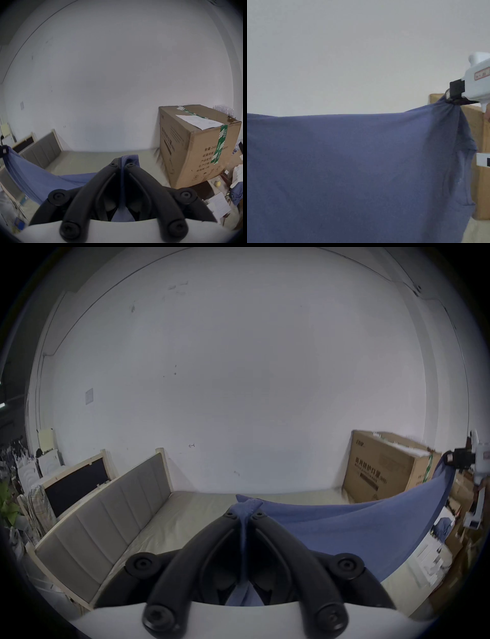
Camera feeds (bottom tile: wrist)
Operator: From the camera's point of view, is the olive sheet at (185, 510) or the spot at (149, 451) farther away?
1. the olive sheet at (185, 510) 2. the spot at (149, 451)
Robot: 2
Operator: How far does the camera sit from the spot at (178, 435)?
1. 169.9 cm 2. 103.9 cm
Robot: 2
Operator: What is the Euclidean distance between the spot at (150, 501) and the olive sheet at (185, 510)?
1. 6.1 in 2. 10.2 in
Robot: 2
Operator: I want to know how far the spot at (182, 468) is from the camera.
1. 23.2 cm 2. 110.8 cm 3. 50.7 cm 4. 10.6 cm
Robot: 2
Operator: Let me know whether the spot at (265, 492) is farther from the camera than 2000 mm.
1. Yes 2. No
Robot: 2
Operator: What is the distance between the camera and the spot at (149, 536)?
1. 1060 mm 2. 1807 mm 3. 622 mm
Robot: 3
